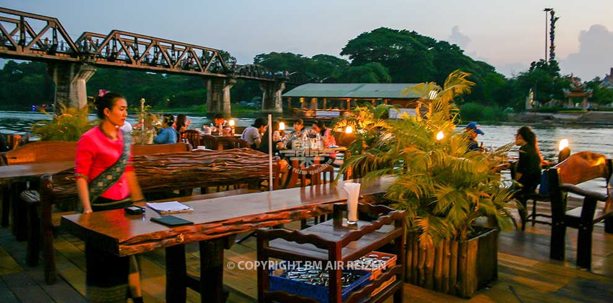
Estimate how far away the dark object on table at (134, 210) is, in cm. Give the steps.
Edge pixels: (124, 210), (145, 210)
Real size ≈ 12.0 cm
Size in the image = 145 − 124 = 21 px
Focal length ≈ 500 px
Depth = focal length × real size / size in the image = 500 × 12.0 / 21 = 285.7 cm
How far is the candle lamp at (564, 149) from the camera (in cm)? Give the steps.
Edge pixels: (563, 138), (562, 161)
Real size ≈ 33.3 cm
Size in the image = √((563 − 562)² + (161 − 138)²) = 23 px
Depth = focal length × real size / size in the image = 500 × 33.3 / 23 = 723.9 cm
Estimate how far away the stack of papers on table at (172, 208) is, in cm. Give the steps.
Edge pixels: (145, 204), (193, 210)
Real size ≈ 28.1 cm
Size in the image = √((193 − 145)² + (210 − 204)²) = 48 px
Depth = focal length × real size / size in the image = 500 × 28.1 / 48 = 292.7 cm
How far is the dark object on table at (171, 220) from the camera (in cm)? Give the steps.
Edge pixels: (150, 219), (193, 223)
Real size ≈ 22.8 cm
Size in the image = √((193 − 150)² + (223 − 219)²) = 43 px
Depth = focal length × real size / size in the image = 500 × 22.8 / 43 = 265.1 cm
